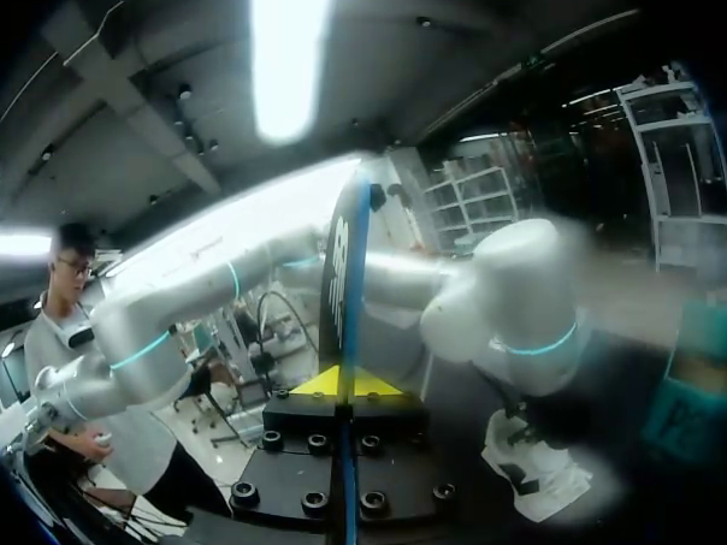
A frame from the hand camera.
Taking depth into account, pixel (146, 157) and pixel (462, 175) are 4.886 m apart.
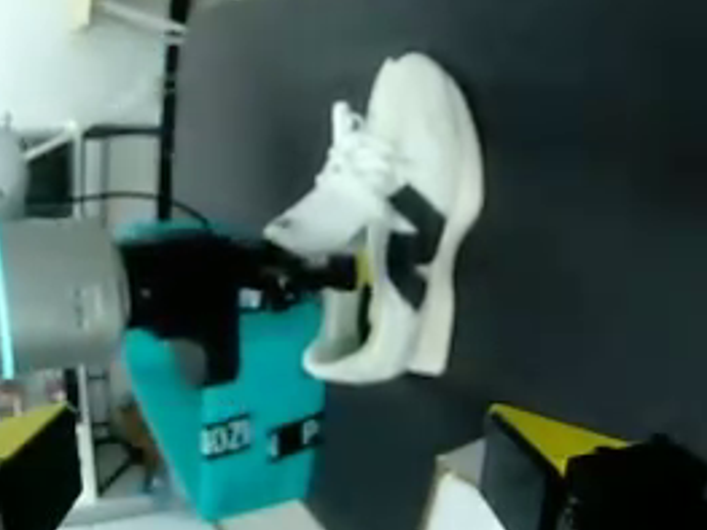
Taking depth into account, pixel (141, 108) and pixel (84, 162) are 0.513 m apart.
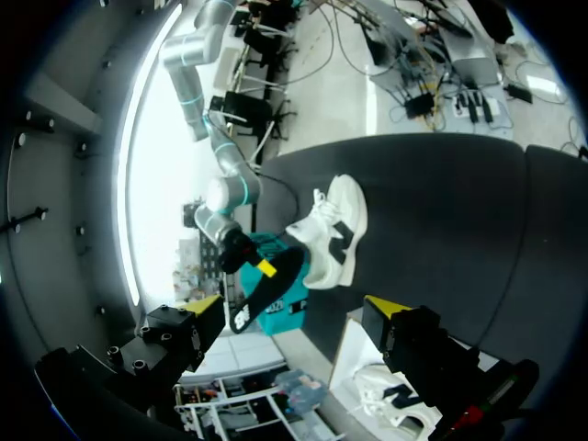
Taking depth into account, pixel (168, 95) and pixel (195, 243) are 2.697 m apart.
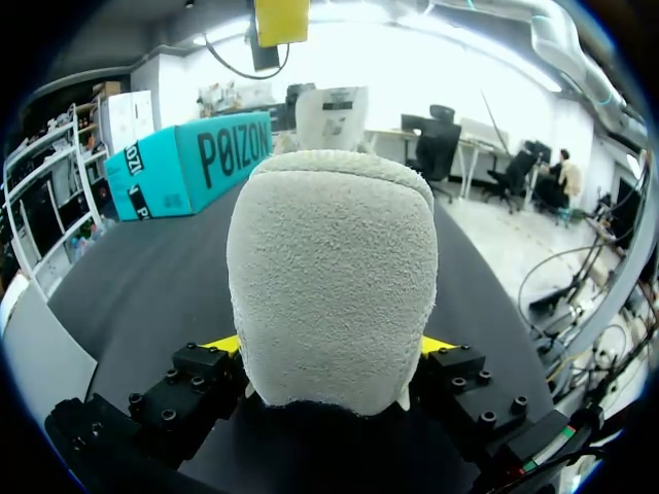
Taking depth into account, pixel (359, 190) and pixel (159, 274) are 0.244 m apart.
